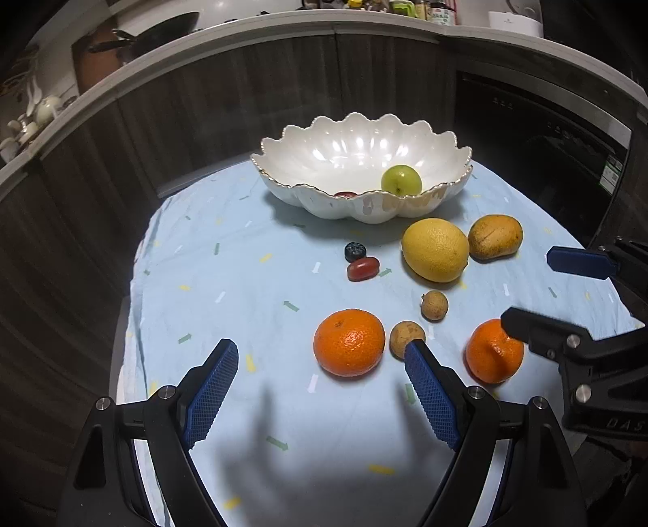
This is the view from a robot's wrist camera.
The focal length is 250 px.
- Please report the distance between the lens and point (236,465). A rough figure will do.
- 12 cm
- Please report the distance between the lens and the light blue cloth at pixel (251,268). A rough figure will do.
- 24 cm
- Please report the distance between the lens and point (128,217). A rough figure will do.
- 59 cm
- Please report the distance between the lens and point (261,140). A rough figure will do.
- 60 cm
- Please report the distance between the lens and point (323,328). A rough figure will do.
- 16 cm
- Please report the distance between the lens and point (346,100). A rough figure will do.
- 57 cm
